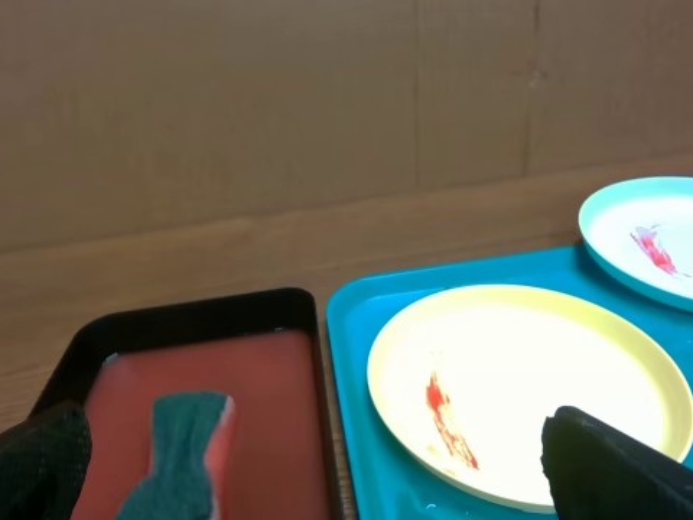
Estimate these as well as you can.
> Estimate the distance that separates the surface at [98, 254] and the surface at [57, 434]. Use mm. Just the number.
541
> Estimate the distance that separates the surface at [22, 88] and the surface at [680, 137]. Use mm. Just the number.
834
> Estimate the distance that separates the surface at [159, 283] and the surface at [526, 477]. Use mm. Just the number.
383
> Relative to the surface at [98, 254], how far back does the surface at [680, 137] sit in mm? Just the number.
92
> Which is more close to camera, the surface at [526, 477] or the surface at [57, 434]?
surface at [57, 434]
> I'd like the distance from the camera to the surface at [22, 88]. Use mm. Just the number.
520
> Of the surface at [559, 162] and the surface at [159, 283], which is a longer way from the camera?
surface at [559, 162]
